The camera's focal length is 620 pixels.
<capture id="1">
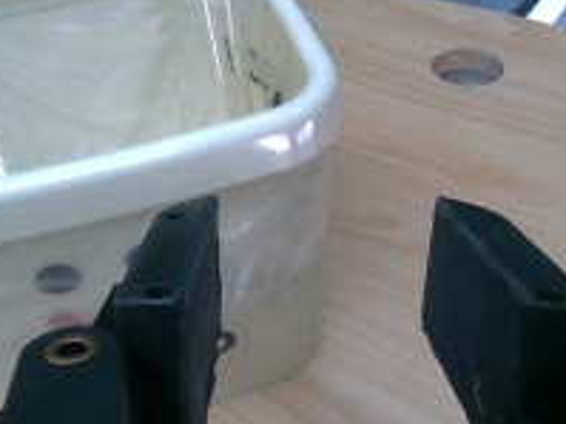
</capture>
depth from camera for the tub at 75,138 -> About 32.0 centimeters
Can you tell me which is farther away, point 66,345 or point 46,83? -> Point 46,83
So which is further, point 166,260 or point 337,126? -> Point 337,126
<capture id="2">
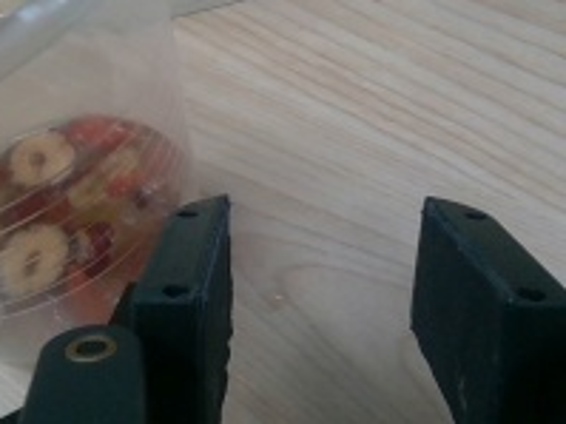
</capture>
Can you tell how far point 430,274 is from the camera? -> About 9.6 centimeters
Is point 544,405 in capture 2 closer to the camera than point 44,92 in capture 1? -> Yep
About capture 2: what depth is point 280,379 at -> About 12.5 centimeters
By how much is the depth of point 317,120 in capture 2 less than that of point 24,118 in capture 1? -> 14.4 centimeters
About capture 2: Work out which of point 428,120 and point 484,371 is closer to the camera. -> Point 484,371
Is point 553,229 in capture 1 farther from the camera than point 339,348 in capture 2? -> Yep
